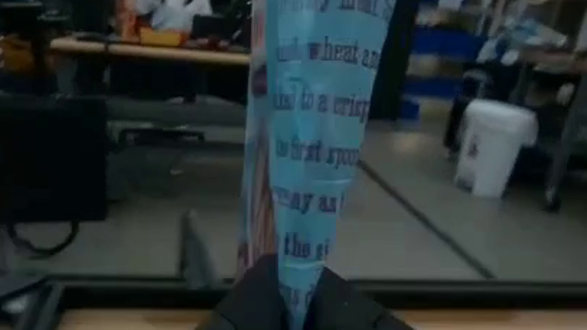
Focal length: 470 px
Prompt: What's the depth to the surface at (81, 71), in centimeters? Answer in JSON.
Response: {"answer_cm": 238.5}

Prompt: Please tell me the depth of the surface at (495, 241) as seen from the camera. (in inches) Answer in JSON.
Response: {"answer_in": 107.5}

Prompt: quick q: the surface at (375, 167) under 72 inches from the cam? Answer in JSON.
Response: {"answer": false}

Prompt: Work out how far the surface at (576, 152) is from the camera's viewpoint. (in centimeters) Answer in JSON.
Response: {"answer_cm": 359.3}

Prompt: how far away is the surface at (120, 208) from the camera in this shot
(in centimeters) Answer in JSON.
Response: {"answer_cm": 234.5}

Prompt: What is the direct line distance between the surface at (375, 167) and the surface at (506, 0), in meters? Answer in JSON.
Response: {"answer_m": 2.679}

